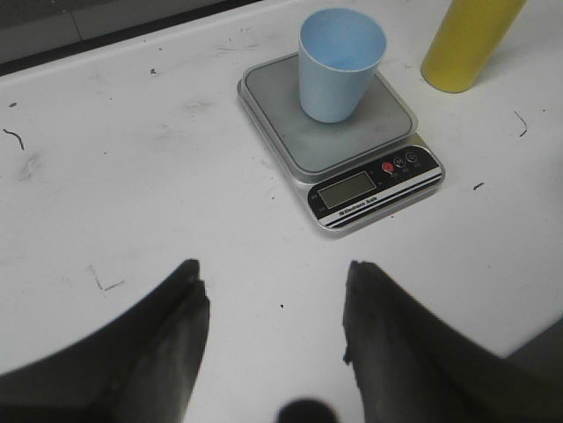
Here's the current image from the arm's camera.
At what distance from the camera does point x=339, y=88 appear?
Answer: Its depth is about 14.5 in.
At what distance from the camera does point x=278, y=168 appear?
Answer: Its depth is about 17.2 in.
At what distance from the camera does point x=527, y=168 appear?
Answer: Its depth is about 18.2 in.
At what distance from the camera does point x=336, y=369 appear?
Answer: Its depth is about 13.7 in.
